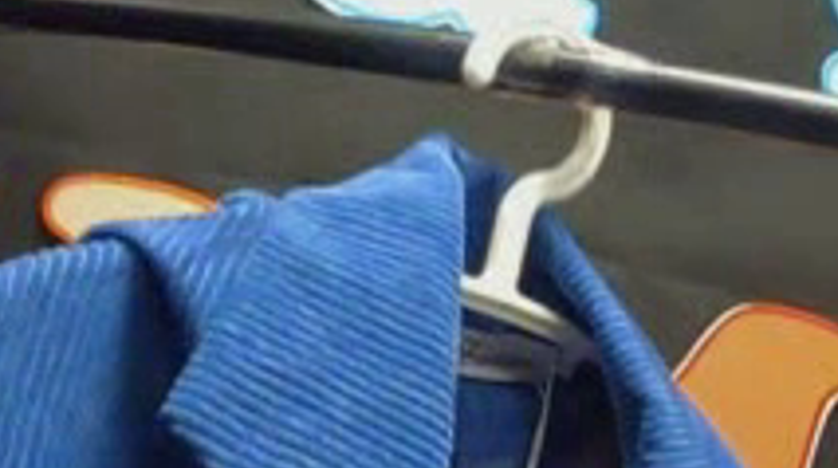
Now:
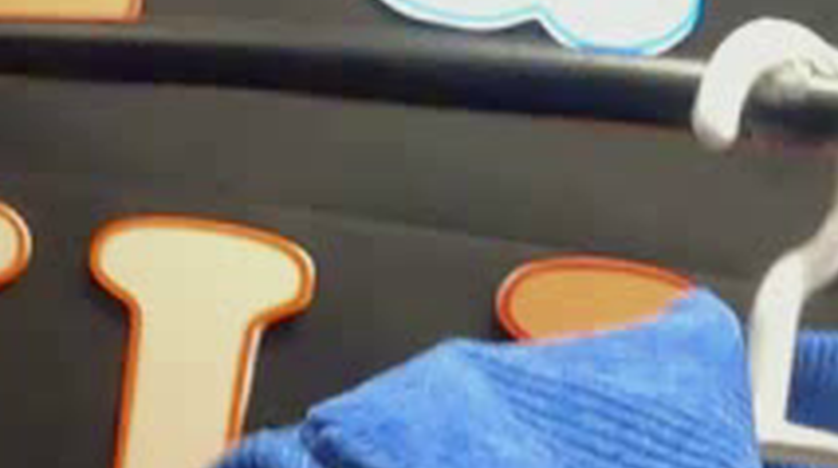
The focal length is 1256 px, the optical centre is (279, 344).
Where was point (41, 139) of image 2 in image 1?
[9, 103]
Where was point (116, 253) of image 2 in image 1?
[65, 202]
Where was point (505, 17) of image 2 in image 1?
[423, 20]
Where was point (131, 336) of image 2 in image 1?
hidden
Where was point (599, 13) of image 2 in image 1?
[507, 22]
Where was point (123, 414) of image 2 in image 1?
hidden
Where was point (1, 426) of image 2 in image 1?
out of view
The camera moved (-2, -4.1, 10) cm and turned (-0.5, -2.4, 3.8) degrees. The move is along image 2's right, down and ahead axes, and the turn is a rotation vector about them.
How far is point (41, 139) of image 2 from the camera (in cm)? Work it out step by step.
In image 1: (9, 103)
Lens distortion: too large to triangulate
Estimated depth ≈ 72.0 cm
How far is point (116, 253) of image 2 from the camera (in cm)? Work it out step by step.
In image 1: (65, 202)
Lens distortion: too large to triangulate
Estimated depth ≈ 71.7 cm
